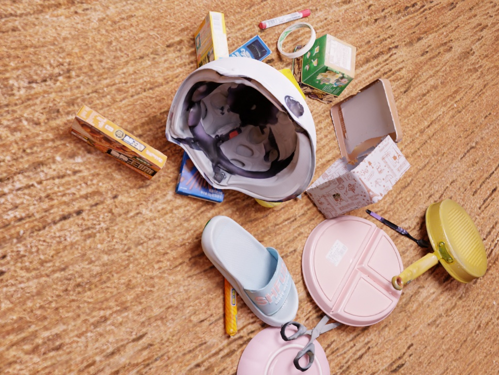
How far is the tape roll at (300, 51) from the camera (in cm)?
102.4
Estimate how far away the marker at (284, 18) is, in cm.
106.5
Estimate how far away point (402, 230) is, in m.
1.073
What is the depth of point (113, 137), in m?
0.774
